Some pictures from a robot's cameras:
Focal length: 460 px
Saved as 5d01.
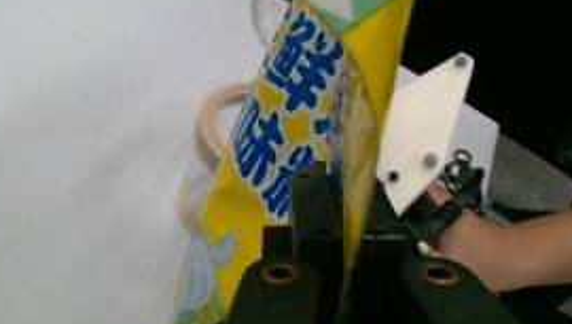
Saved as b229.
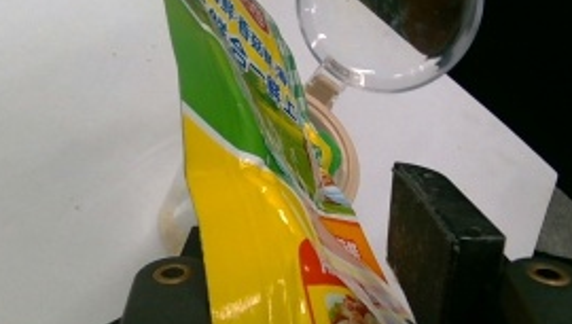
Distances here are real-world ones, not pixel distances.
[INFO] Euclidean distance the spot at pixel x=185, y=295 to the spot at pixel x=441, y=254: 4.3 centimeters
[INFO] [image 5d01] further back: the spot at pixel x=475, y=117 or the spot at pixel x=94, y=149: the spot at pixel x=475, y=117
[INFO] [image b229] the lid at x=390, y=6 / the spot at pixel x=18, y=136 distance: 21.0 centimeters
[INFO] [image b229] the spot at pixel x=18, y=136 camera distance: 25.8 centimeters
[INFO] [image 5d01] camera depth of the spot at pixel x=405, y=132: 21.0 centimeters
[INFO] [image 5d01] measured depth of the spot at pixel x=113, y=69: 39.7 centimeters
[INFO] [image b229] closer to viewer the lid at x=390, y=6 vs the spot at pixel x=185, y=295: the spot at pixel x=185, y=295
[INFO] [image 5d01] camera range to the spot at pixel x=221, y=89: 29.2 centimeters
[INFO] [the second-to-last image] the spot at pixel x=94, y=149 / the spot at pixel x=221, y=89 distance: 11.9 centimeters
